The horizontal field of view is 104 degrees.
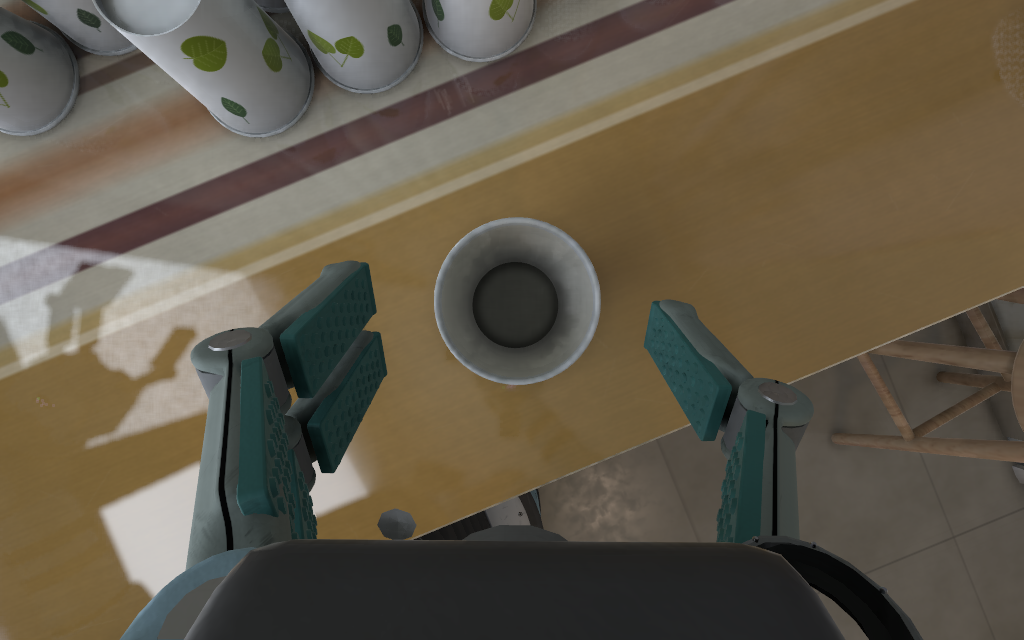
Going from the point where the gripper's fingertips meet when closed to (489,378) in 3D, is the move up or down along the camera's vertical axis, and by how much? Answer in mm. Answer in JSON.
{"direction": "down", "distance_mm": 20}

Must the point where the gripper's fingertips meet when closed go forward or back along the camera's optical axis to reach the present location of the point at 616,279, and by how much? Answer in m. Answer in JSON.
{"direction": "forward", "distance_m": 0.126}

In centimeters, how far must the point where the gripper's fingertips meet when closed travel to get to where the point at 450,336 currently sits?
5.3

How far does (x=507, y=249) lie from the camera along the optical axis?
215 mm

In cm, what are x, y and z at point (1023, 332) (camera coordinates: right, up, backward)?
(114.2, -2.8, -89.8)

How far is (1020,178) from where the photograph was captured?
259 mm

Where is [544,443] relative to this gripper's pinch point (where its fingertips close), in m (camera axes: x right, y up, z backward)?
(0.021, -0.074, -0.127)

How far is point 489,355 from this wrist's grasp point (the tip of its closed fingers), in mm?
77

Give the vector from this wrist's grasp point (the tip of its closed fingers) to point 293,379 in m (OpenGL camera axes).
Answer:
(-0.052, -0.008, 0.038)

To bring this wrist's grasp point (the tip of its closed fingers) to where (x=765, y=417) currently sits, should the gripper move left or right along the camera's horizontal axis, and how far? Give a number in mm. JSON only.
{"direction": "right", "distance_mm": 54}

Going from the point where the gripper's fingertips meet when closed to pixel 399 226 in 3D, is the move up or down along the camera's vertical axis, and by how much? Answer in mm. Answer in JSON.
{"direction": "up", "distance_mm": 65}

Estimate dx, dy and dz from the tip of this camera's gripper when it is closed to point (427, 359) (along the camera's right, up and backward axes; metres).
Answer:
(-0.055, -0.020, -0.126)

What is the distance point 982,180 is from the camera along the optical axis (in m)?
0.259

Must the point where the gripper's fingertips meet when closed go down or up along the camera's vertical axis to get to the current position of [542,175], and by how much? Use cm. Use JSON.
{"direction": "up", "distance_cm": 9.8}

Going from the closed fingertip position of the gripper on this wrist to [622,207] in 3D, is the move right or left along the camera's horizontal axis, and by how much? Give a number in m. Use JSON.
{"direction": "right", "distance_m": 0.071}

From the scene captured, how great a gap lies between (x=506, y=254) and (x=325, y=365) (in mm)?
139

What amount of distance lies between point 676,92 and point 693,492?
3.348ft

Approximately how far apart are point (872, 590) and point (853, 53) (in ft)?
1.134

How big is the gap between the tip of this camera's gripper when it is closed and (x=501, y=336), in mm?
113

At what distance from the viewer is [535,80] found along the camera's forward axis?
0.842ft
